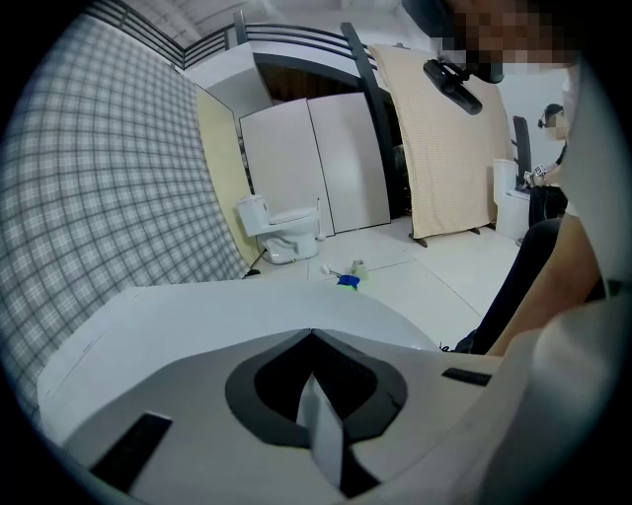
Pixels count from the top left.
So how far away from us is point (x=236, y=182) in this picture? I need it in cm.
About 131.4 cm from the camera.
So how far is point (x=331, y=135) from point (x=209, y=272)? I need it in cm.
Estimated: 184.2 cm.
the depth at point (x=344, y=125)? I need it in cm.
The camera is 145.3 cm from point (x=344, y=125).
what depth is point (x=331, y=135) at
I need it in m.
The camera is 1.498 m from point (x=331, y=135).
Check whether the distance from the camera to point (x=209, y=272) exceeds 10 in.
yes
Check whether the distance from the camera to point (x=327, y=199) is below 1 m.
no
